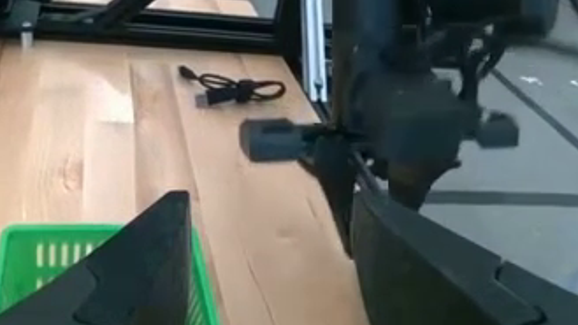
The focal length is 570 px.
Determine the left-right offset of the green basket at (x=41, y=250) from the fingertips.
The left-right offset of the green basket at (x=41, y=250) with respect to the end effector is 11.9 cm left.

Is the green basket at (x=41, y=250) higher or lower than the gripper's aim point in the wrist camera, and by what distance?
To bring the jaws onto the green basket at (x=41, y=250) vertically in the wrist view, the gripper should travel 13.0 cm down.

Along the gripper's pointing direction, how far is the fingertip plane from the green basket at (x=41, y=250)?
The approach depth from the fingertips to the green basket at (x=41, y=250) is about 19.2 cm.

